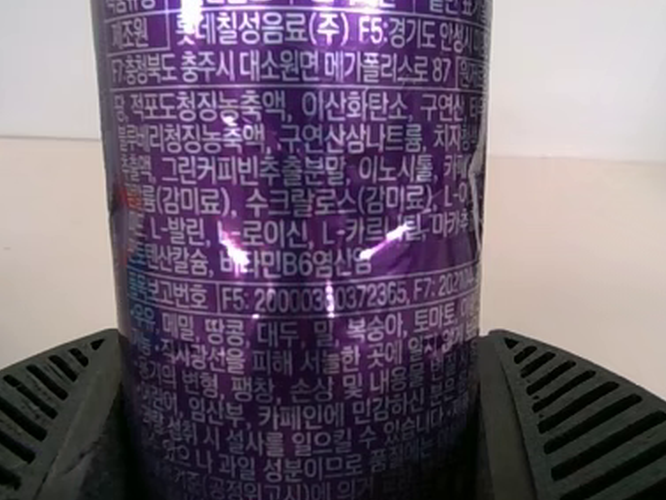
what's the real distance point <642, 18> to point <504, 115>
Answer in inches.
~3.3 inches

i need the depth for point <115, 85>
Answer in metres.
~0.092 metres

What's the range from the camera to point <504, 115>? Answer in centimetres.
~39.2 centimetres

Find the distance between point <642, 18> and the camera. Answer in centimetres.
~35.3 centimetres

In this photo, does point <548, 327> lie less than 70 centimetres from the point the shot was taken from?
Yes

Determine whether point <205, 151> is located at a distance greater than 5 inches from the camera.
No

